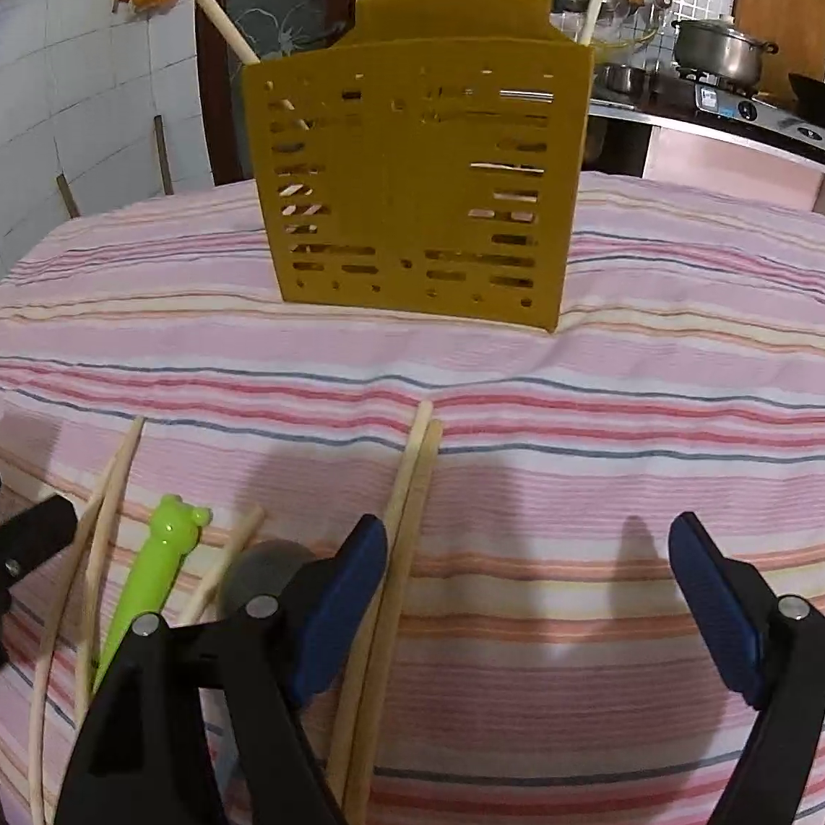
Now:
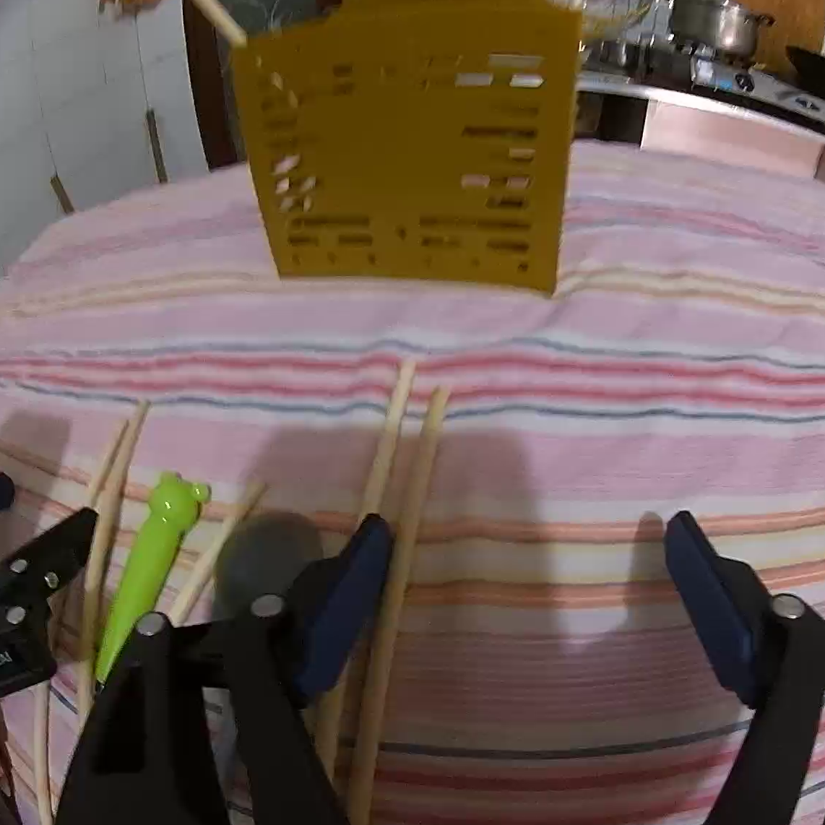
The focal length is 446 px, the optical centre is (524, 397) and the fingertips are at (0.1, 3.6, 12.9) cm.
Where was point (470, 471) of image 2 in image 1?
[468, 508]
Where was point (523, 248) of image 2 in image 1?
[526, 284]
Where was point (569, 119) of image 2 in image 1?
[577, 158]
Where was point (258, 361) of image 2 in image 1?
[260, 387]
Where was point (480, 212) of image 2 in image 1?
[484, 247]
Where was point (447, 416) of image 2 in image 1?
[445, 450]
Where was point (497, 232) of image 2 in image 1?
[501, 268]
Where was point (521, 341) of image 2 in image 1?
[522, 379]
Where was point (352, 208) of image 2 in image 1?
[357, 237]
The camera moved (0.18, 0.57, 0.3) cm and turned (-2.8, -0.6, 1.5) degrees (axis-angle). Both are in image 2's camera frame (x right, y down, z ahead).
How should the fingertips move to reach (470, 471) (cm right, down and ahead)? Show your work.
In image 1: (468, 508)
Lens distortion: too large to triangulate
Depth ≈ 13.5 cm
Right of the camera = (x − centre x) × depth / focal length = (470 − 524) × 13.5 / 446 = -1.6 cm
Down from the camera = (y − centre y) × depth / focal length = (471 − 397) × 13.5 / 446 = 2.2 cm
From the fingertips = (right, down, depth) − fingertips = (-1.6, 2.2, 13.5) − (0.1, 3.6, 12.9) = (-1.7, -1.4, 0.6) cm
Would the fingertips close on that exact spot? maybe
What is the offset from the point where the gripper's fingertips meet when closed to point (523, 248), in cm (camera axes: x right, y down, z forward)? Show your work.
In image 1: (526, 284)
Lens distortion: too large to triangulate
Depth ≈ 19.0 cm
Right of the camera ≈ -0.1 cm
Down from the camera ≈ -6.6 cm
From the fingertips = (right, down, depth) − fingertips = (-0.1, -6.6, 19.0) − (0.1, 3.6, 12.9) = (-0.2, -10.2, 6.1) cm
Would the fingertips close on that exact spot? no
